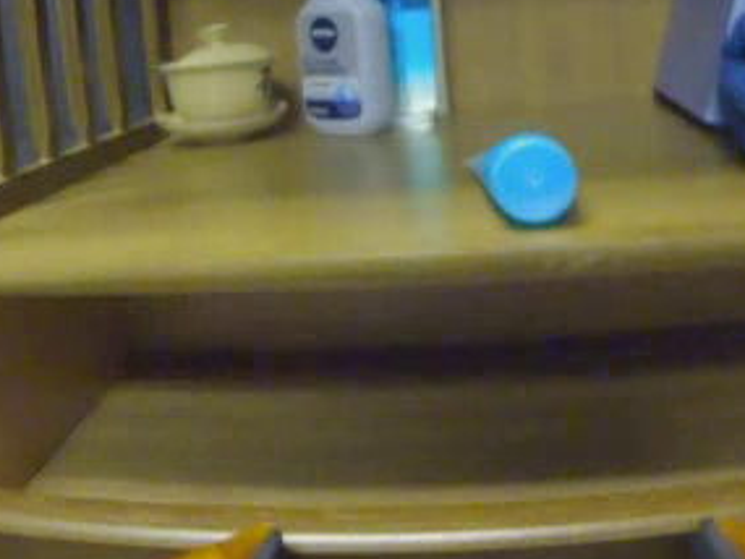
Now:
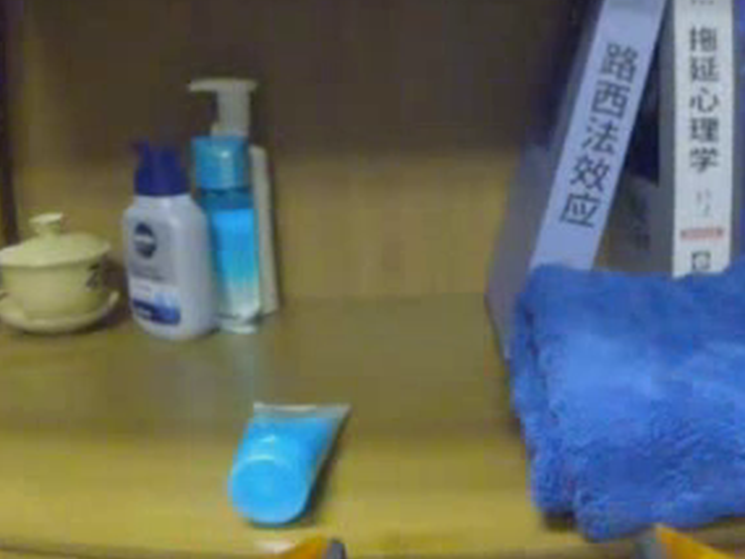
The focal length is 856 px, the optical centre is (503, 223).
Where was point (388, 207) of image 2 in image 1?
[557, 19]
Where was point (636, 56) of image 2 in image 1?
out of view
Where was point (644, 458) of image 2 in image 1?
out of view
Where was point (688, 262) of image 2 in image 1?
out of view
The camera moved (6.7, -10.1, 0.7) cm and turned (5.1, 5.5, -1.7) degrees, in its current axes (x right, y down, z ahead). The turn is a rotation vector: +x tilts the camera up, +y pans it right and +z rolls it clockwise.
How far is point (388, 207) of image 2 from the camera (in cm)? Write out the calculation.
In image 1: (557, 19)
Lens distortion: too large to triangulate
Depth ≈ 60.6 cm
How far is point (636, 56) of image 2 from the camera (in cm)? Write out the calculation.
In image 1: out of view, so can't triangulate
Depth ≈ 43.4 cm
